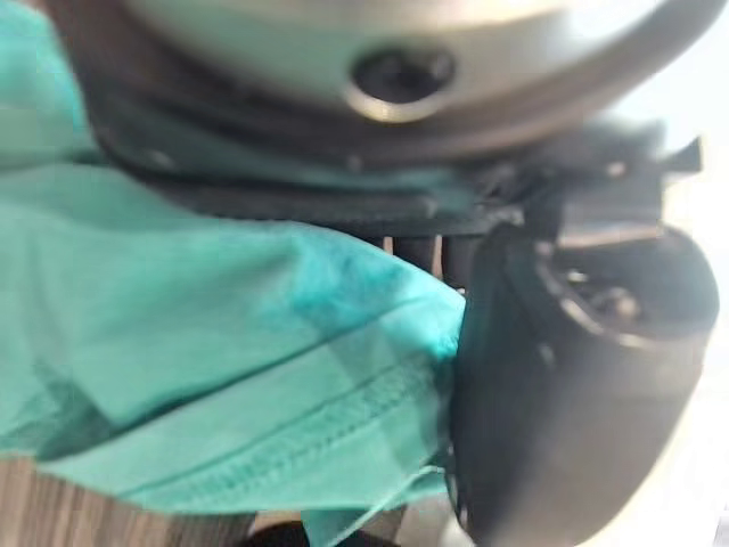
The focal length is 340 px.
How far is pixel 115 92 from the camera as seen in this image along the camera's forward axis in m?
0.04

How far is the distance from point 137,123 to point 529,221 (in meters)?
0.06

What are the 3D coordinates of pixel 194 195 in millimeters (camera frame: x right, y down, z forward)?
(-35, -18, 64)

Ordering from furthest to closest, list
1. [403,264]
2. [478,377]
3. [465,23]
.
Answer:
[403,264] → [478,377] → [465,23]

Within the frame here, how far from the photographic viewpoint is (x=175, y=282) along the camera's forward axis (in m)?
0.07

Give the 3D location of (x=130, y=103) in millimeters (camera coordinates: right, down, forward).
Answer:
(-28, -21, 38)

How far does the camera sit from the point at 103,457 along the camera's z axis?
65mm

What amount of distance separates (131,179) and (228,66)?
37mm

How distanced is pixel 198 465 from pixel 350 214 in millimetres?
60

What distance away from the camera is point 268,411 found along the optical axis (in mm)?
72

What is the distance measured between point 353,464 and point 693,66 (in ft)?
0.28

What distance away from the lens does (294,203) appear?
0.208 feet

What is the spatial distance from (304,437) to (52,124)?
0.08 m

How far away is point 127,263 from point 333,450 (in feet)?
0.18

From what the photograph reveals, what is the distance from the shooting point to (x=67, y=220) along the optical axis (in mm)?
65

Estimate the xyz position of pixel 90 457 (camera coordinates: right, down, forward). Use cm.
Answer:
(-5.5, 3.2, 6.4)

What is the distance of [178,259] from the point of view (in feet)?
0.22

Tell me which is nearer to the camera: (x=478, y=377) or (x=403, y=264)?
(x=478, y=377)

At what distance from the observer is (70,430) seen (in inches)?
2.61

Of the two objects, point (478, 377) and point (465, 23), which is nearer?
point (465, 23)

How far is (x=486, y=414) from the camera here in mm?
57

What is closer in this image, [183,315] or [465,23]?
[465,23]

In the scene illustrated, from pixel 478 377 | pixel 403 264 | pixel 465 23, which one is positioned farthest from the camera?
pixel 403 264
